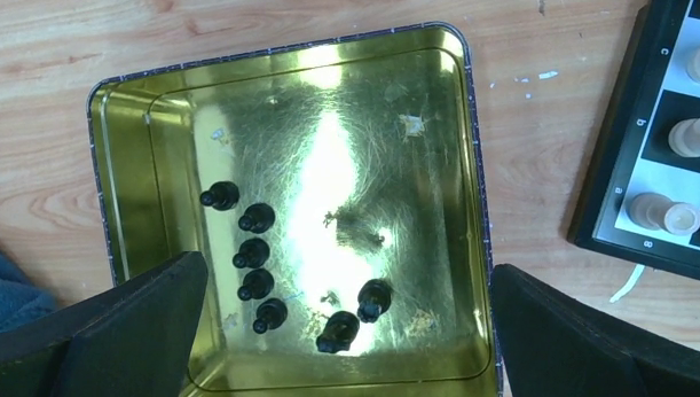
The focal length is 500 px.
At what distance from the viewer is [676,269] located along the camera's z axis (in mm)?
223

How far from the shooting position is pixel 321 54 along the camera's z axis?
8.81 inches

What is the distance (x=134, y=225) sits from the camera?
24.8 centimetres

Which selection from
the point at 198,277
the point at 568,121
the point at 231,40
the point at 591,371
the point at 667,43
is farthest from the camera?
the point at 231,40

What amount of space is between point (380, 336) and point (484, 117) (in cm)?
12.5

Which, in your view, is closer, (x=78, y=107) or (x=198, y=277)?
(x=198, y=277)

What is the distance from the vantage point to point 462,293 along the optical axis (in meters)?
0.252

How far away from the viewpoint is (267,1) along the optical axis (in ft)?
0.857

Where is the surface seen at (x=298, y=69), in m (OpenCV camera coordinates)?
(-0.026, -0.064, 0.249)

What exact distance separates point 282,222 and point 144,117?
0.092 m

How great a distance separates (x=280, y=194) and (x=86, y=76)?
5.23 inches

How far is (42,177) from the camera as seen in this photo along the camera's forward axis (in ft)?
0.953

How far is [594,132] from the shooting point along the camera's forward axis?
0.240 metres

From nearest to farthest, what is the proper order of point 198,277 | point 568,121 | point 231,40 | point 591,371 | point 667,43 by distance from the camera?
point 591,371, point 198,277, point 667,43, point 568,121, point 231,40

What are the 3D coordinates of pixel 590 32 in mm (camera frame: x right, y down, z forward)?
(115, -79, 237)

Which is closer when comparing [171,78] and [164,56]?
[171,78]

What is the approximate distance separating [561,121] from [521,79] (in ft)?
0.092

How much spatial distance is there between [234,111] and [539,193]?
163mm

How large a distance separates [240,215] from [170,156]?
0.051 meters

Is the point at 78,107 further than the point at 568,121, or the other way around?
the point at 78,107

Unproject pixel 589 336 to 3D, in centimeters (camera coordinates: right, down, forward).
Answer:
(4.3, 2.5, 8.8)

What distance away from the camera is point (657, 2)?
21.7 cm

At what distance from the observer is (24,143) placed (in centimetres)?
29.1
